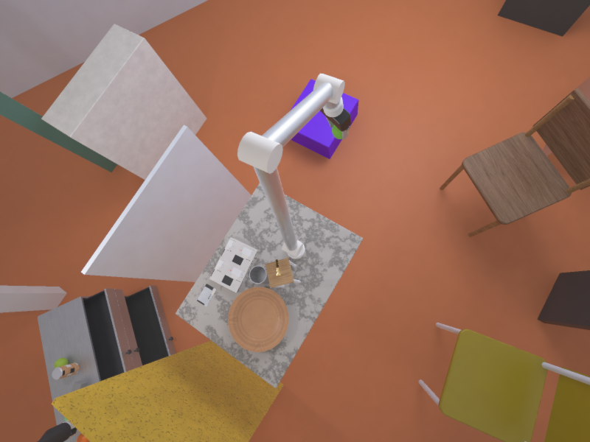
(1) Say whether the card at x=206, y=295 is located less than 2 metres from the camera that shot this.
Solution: Yep.
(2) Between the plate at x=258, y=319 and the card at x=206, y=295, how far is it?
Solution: 0.26 metres.
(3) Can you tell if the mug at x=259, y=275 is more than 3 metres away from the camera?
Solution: Nope.
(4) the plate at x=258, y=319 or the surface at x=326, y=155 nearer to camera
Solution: The plate at x=258, y=319.
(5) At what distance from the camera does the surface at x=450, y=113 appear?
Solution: 2.35 metres.
